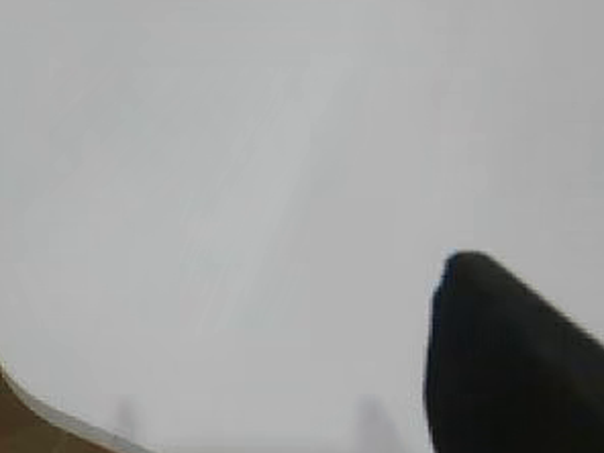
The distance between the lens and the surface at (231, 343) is 296 millimeters.
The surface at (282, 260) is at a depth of 310 millimeters.
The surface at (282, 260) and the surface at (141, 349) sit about 51 millimeters from each other.
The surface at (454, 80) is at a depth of 348 millimeters.
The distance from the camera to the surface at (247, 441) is 282 millimeters.
